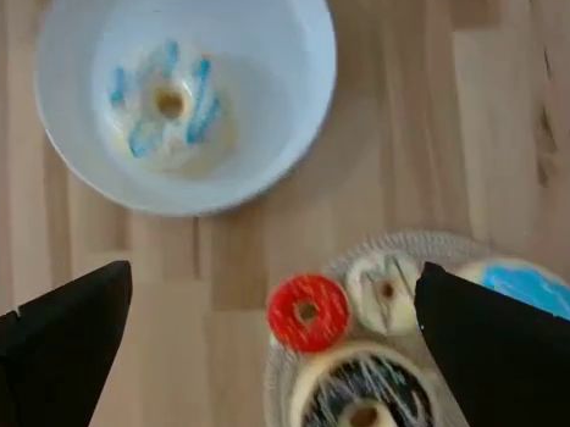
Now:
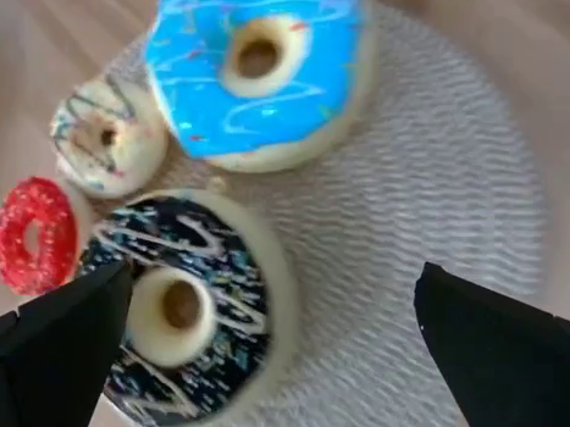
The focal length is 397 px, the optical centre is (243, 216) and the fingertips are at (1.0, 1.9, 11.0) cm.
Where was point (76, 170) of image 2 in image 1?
[363, 305]
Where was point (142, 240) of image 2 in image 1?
[385, 388]
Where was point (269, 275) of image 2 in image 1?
out of view
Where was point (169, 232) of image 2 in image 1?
[402, 395]
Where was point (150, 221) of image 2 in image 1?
[398, 383]
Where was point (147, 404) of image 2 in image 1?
out of view
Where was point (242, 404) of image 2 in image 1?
out of view
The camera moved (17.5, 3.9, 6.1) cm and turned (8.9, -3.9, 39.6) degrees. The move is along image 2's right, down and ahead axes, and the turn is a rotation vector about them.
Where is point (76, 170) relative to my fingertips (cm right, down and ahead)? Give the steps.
Same point in image 1: (363, 305)
Lens distortion: small
Without the rotation = (363, 305) rotated by (-8.9, 3.9, -39.6) degrees = (448, 257)
Shift in x = 448 - 76 = 372 px
Pixels from centre = 448 - 243 = 205 px
Depth = (focal length * move right - pixels from centre * move ahead) / shift = (397 * 17.5 - 205 * 6.1) / 372 = (6947.5 - 1250.5) / 372 = 5697 / 372 = 15.3 cm
Right of the camera = (x - centre x) * depth / focal length = (76 - 243) * 15.3 / 397 = -6.4 cm
Down from the camera = (y - centre y) * depth / focal length = (170 - 216) * 15.3 / 397 = -1.8 cm
From the fingertips = (right, down, depth) - fingertips = (-6.4, -1.8, 15.3) - (1.0, 1.9, 11.0) = (-7.4, -3.7, 4.3) cm
If I closed now, would that point be between the fingertips? no
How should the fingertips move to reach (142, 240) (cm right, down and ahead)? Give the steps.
Same point in image 1: (385, 388)
Lens distortion: small
Without the rotation = (385, 388) rotated by (-8.9, 3.9, -39.6) degrees = (531, 312)
Shift in x = 531 - 142 = 389 px
Pixels from centre = 531 - 243 = 288 px
Depth = (focal length * move right - pixels from centre * move ahead) / shift = (397 * 17.5 - 288 * 6.1) / 389 = (6947.5 - 1756.8) / 389 = 5190.7 / 389 = 13.3 cm
Right of the camera = (x - centre x) * depth / focal length = (142 - 243) * 13.3 / 397 = -3.4 cm
Down from the camera = (y - centre y) * depth / focal length = (240 - 216) * 13.3 / 397 = 0.8 cm
From the fingertips = (right, down, depth) - fingertips = (-3.4, 0.8, 13.3) - (1.0, 1.9, 11.0) = (-4.4, -1.1, 2.3) cm
If I closed now, would that point be between the fingertips? no
